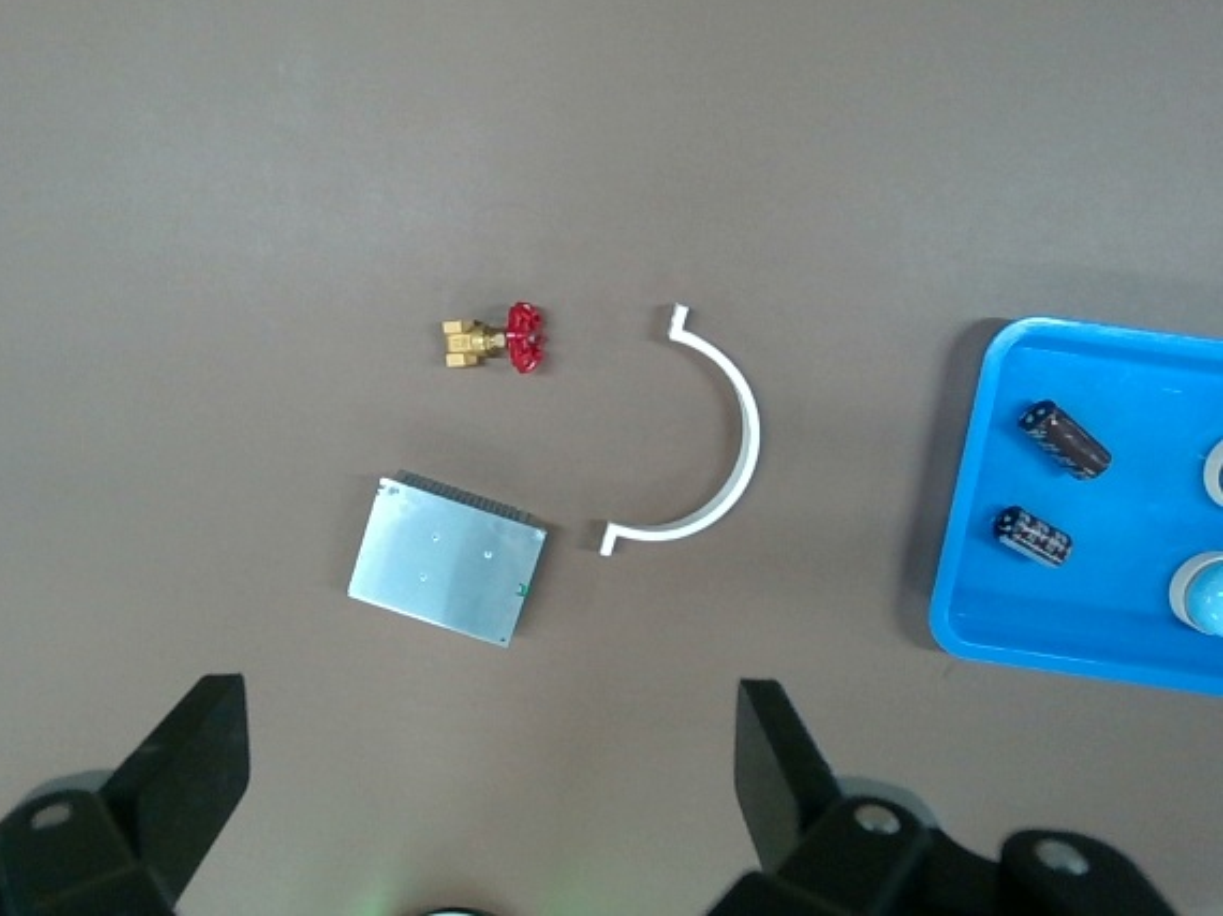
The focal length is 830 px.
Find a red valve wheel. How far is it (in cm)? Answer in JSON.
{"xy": [524, 335], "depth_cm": 59.9}
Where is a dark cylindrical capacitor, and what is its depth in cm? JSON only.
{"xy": [1030, 535], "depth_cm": 61.8}
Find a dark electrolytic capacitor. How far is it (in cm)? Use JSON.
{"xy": [1058, 434], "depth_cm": 60.7}
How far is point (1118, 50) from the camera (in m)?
0.59
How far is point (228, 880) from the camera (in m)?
0.72
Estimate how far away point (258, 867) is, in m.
0.71
